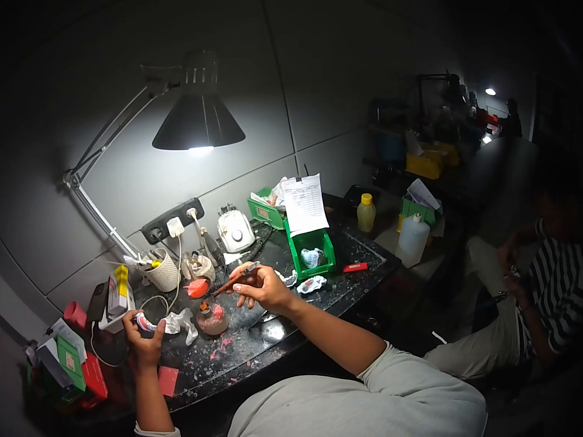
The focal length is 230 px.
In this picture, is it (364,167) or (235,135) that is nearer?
(235,135)

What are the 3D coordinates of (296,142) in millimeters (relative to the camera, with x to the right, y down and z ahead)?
(23, -296, 837)

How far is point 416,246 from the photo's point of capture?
66.7cm

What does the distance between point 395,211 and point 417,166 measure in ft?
0.799

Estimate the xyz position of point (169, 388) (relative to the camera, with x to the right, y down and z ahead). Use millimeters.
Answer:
(-269, 386, 340)

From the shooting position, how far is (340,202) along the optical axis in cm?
99.4

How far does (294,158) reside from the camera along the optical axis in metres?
0.862

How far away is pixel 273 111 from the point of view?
727 mm

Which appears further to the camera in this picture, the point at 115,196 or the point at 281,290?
the point at 115,196

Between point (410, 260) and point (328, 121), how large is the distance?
2.120ft

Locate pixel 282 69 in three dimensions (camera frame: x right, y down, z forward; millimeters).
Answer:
(-19, -540, 680)

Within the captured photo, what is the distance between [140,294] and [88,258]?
22.2 centimetres

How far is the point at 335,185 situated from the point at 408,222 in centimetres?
39.5

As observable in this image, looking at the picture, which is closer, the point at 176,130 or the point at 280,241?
the point at 176,130

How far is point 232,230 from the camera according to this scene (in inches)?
26.67

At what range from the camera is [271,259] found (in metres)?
0.641

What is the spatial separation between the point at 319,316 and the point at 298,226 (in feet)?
0.875

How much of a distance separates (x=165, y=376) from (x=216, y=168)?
62.4cm

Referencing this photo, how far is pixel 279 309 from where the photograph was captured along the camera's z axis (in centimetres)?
40.6

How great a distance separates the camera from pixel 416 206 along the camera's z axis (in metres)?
0.758

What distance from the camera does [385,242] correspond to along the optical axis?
0.845 meters

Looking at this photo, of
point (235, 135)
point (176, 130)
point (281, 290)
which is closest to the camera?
point (176, 130)

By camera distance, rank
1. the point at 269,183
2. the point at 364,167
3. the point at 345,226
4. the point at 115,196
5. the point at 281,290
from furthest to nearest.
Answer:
the point at 364,167 → the point at 269,183 → the point at 345,226 → the point at 115,196 → the point at 281,290
